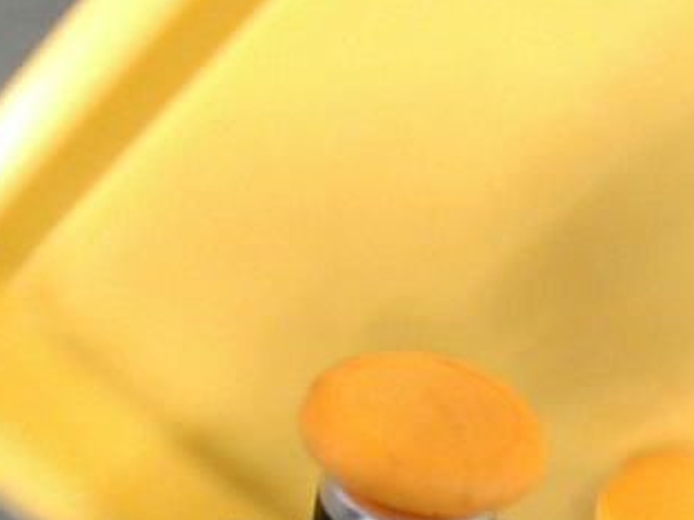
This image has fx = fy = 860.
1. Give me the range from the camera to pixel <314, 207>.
214 mm
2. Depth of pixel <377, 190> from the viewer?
211 mm
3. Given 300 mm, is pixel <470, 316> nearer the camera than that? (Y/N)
Y
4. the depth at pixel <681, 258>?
212 mm
